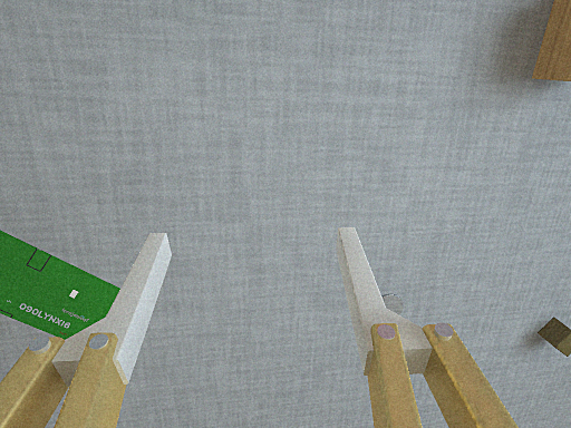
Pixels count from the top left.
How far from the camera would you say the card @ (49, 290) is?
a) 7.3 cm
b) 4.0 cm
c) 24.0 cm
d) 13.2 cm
c
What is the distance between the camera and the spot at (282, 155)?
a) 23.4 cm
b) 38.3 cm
a
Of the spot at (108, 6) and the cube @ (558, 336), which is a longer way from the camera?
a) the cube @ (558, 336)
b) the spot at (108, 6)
a
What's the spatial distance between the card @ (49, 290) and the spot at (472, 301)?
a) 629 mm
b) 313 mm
b
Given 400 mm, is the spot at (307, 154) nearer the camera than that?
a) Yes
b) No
a
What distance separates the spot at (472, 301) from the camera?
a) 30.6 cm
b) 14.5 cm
a
